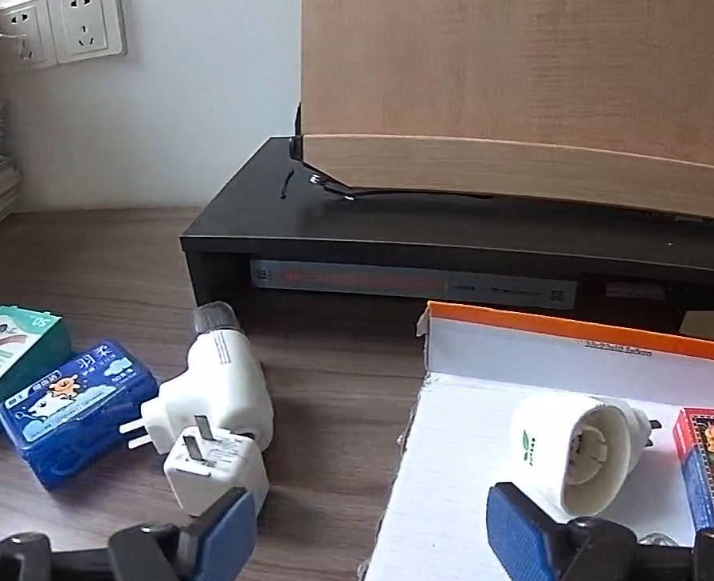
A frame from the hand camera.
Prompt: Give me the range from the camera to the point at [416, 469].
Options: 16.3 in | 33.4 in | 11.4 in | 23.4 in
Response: 11.4 in

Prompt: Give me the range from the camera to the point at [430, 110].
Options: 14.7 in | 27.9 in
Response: 14.7 in

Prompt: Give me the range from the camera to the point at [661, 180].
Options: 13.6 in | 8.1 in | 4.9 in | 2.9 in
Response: 13.6 in

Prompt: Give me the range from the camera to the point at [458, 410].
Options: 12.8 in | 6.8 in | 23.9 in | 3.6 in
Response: 12.8 in

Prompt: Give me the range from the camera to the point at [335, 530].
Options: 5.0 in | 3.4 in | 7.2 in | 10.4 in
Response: 10.4 in

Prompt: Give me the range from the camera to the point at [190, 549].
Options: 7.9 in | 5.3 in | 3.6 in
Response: 3.6 in

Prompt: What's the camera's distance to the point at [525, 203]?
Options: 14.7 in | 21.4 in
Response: 14.7 in

